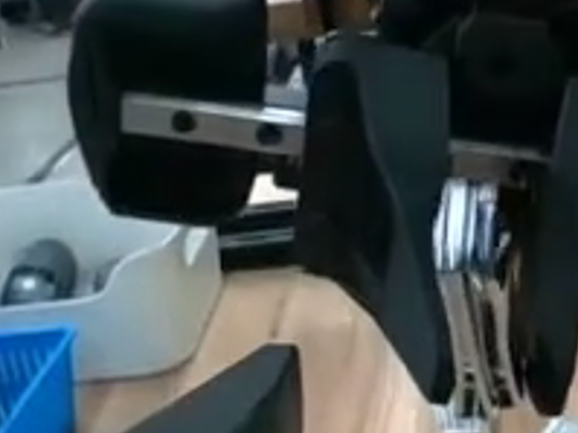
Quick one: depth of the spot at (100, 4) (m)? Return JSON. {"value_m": 0.217}
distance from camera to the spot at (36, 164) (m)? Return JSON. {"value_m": 3.835}
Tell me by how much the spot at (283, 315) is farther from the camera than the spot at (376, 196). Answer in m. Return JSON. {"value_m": 0.419}
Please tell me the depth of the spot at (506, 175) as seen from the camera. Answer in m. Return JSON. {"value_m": 0.222}
